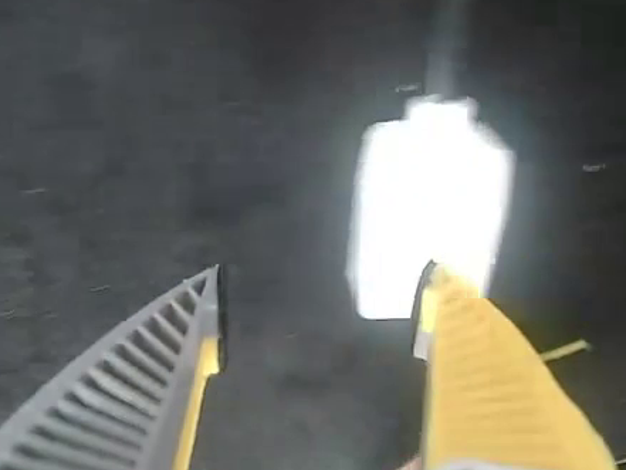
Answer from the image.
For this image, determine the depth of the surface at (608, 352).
about 8.4 inches
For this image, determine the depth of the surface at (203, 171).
about 6.5 inches
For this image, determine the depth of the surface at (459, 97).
about 6.3 inches
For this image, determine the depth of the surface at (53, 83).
about 5.9 inches
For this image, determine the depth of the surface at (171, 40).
about 5.7 inches
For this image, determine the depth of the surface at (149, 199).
about 6.6 inches
